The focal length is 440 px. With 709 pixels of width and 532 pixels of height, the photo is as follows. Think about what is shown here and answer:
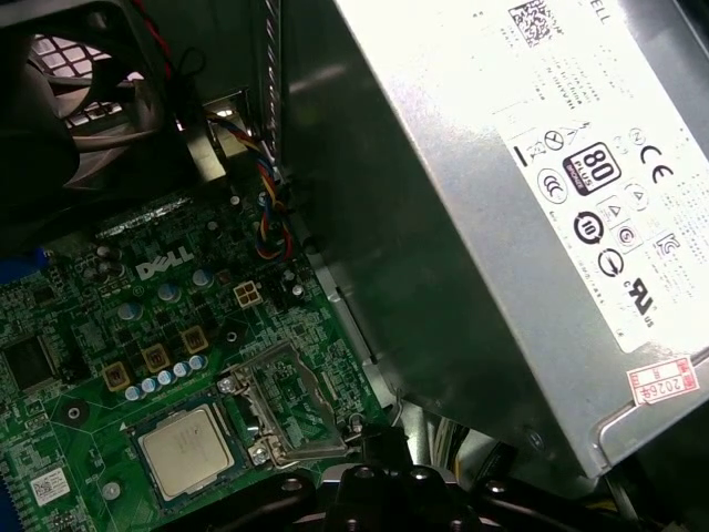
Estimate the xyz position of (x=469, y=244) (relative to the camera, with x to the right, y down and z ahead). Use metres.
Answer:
(0.022, -0.005, 0.084)

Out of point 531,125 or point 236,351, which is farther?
point 236,351

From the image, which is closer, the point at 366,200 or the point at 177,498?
the point at 366,200

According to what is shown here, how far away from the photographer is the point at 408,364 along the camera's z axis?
0.168m

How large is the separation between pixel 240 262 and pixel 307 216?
1.58 inches

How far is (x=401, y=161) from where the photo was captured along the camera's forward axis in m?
0.094

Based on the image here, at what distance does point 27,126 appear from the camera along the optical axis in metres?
0.108

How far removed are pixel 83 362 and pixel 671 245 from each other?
0.223 meters

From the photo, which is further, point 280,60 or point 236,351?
point 236,351

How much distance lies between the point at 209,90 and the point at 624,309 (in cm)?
16.7

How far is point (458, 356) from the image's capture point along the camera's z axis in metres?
0.115

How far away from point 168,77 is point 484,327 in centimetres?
10.6

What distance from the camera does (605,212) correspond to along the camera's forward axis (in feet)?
0.295

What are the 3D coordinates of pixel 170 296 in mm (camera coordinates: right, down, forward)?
(-86, 12, 202)

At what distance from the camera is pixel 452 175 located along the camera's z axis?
3.40 inches

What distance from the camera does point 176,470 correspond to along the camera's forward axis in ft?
0.635

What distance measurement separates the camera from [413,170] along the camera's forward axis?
0.091m

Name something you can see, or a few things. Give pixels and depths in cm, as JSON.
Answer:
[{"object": "cpu", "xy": [185, 449], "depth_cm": 19.4}]
